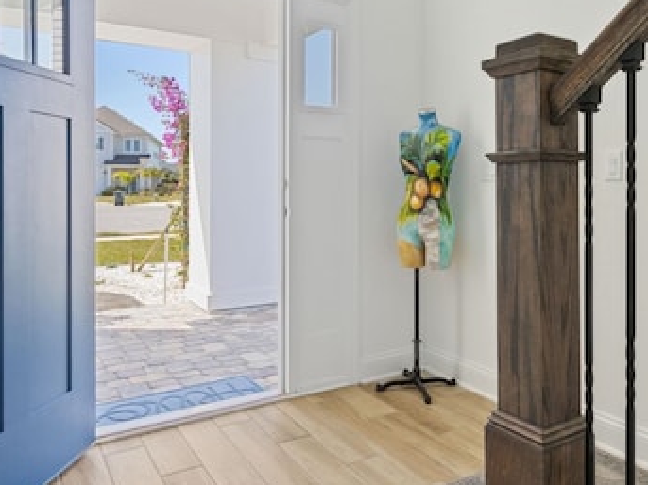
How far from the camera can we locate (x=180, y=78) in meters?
5.52

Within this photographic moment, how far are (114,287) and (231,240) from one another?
161 cm

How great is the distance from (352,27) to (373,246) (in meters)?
1.18

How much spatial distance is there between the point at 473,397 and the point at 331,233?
3.64 feet

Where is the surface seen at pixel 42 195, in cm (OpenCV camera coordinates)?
(-99, -18, 217)

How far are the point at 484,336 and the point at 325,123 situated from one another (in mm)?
1371

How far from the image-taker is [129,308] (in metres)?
5.16

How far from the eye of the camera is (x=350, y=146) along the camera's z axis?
10.0 feet

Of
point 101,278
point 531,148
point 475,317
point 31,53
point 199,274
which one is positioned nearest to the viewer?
point 531,148

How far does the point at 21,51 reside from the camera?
207 centimetres

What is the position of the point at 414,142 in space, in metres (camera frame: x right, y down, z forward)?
(0.46, -0.51, 2.84)

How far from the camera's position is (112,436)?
263 centimetres

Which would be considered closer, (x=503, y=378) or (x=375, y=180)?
(x=503, y=378)

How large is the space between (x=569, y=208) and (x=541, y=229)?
0.08 m

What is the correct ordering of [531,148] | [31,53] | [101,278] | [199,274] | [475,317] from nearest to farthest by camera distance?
[531,148] < [31,53] < [475,317] < [199,274] < [101,278]

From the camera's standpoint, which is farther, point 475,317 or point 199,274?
point 199,274

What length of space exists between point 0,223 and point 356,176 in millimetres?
1659

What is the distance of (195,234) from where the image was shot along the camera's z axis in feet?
17.1

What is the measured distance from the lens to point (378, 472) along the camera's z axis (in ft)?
7.38

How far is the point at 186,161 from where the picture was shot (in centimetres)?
545

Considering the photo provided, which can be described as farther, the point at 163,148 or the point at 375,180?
the point at 163,148

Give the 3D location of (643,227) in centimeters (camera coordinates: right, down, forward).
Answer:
(124, -6, 213)

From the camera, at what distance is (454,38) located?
9.90 feet
